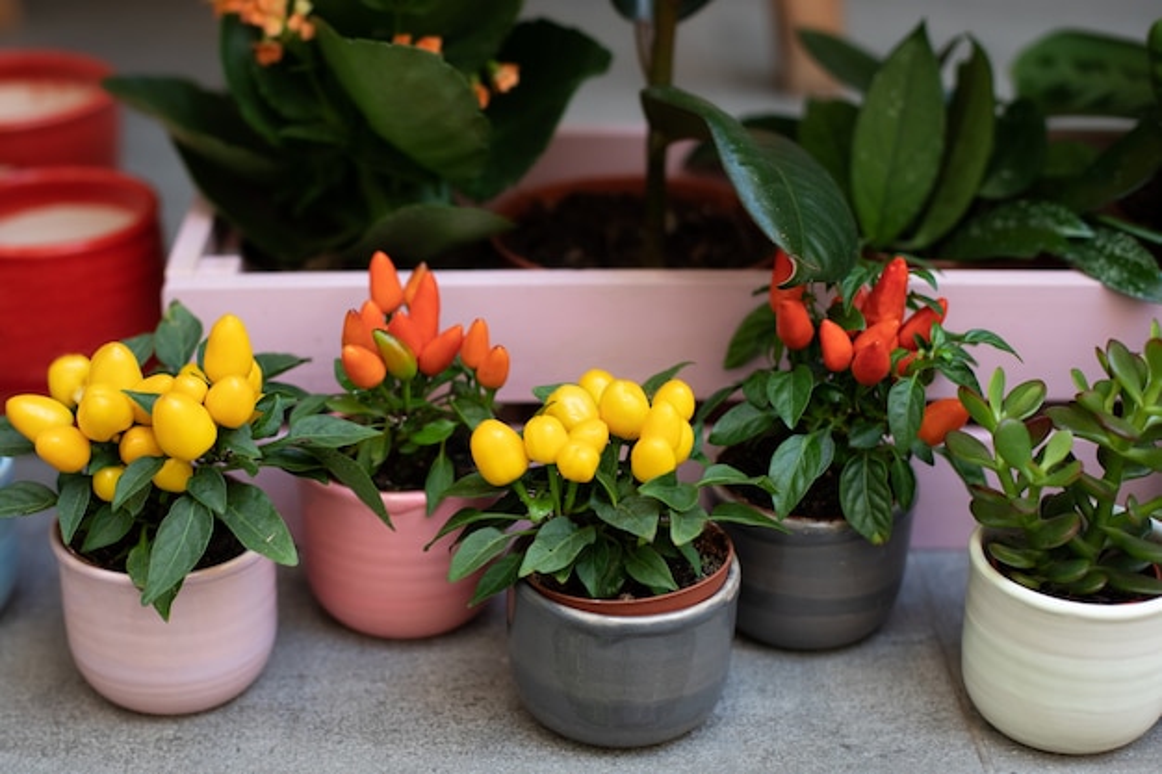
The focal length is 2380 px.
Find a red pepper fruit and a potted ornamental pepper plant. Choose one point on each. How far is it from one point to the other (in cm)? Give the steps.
Red pepper fruit: pixel (888, 294), depth ~ 94.1 cm
Potted ornamental pepper plant: pixel (834, 442), depth ~ 96.0 cm
Gap across the image ~ 6.2 cm
Depth gap = 96.0 - 94.1 = 1.9 cm
Total distance = sqrt(gap across the image**2 + depth gap**2) = sqrt(6.2**2 + 1.9**2) = 6.5 cm
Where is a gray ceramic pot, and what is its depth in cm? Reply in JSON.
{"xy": [620, 667], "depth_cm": 90.5}
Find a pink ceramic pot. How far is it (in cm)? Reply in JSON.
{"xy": [175, 646], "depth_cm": 92.8}
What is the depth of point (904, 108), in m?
1.054
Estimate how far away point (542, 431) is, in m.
0.894
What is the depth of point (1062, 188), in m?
1.076
